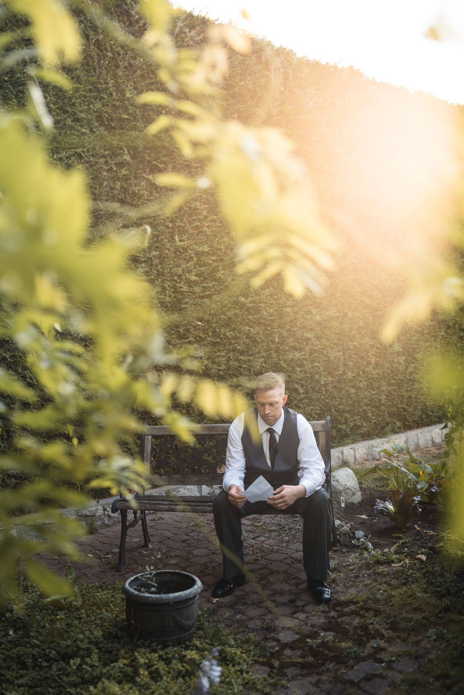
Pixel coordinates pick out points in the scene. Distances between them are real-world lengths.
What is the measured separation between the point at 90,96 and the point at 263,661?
5.26 m

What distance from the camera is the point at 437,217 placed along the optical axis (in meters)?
1.10

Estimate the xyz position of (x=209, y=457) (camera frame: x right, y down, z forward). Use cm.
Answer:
(-21, 103, 457)

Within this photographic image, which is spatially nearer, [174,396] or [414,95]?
[174,396]

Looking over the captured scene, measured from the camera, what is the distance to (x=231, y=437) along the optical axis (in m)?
3.75

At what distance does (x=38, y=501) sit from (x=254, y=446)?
1.66 meters

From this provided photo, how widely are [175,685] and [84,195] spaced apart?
225 centimetres

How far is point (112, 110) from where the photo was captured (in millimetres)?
5212

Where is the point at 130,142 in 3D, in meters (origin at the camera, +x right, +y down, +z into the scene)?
(-0.22, -0.44, 1.06)

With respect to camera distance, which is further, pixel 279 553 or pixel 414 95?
pixel 414 95

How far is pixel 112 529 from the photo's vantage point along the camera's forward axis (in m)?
4.71

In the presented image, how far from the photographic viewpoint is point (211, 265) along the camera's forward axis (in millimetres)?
5604

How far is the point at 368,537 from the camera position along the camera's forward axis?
13.3 ft

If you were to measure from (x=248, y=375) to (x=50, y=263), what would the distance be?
527 cm

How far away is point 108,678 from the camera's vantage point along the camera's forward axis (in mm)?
2249

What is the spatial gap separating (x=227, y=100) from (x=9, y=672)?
584cm

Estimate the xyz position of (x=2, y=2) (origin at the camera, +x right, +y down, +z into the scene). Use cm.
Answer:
(-188, -282, 403)

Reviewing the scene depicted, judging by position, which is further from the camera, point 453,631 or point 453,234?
point 453,631

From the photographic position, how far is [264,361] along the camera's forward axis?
19.7ft

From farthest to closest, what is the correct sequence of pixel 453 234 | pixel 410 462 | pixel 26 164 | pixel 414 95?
pixel 414 95
pixel 410 462
pixel 453 234
pixel 26 164

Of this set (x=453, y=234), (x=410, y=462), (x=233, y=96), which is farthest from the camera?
(x=233, y=96)

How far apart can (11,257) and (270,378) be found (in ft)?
10.2

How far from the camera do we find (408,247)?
96 cm
